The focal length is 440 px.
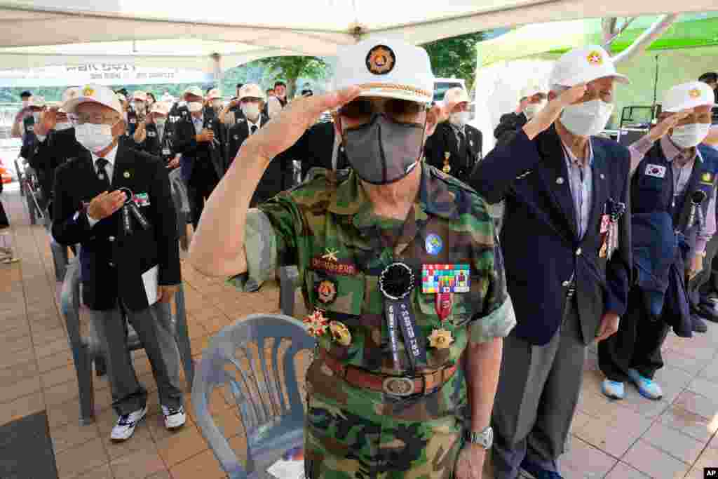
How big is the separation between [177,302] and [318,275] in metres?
2.28

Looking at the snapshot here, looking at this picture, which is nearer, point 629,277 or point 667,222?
point 629,277

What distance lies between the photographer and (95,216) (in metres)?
2.45

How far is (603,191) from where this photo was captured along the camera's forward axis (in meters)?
2.01

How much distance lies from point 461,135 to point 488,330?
14.4 feet

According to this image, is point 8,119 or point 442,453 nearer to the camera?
point 442,453

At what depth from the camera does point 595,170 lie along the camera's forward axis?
203cm

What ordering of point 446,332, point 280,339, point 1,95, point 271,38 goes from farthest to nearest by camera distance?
point 1,95 > point 271,38 > point 280,339 > point 446,332

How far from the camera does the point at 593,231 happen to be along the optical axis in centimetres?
204

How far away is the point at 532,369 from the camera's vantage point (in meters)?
2.19

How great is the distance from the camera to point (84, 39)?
12.8ft

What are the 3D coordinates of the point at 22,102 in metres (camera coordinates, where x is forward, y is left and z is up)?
(9.02, 6.87, 2.79)

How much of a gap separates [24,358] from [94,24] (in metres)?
2.94

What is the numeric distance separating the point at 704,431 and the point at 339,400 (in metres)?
2.84

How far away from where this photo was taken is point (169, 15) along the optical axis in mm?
4227

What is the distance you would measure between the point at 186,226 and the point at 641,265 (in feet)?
21.3

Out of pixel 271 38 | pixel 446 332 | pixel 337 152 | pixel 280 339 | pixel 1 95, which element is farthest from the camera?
pixel 1 95

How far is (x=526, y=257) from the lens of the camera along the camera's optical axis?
205cm

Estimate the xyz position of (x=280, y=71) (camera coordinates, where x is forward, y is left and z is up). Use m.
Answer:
(24.12, 4.26, 9.17)

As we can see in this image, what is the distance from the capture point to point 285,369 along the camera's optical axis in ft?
6.36

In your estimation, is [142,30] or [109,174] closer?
[109,174]

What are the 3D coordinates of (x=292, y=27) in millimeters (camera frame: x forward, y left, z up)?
(5020, 751, 2409)

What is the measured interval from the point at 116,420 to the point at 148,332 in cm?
72
